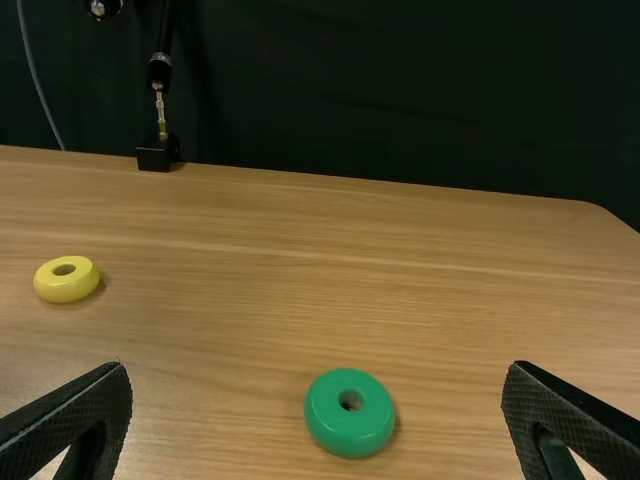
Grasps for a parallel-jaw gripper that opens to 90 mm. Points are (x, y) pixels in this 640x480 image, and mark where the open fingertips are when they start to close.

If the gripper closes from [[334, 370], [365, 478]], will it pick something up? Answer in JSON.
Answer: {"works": true}

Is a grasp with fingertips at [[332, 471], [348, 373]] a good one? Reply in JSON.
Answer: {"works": true}

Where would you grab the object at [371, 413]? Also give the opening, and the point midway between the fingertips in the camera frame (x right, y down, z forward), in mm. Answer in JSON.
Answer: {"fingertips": [[289, 401], [407, 436]], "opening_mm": 78, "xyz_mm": [22, 115, 250]}

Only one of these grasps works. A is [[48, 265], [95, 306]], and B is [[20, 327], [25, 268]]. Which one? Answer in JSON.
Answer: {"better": "A", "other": "slips"}

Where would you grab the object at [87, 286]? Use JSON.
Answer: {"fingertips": [[22, 298], [112, 273]]}

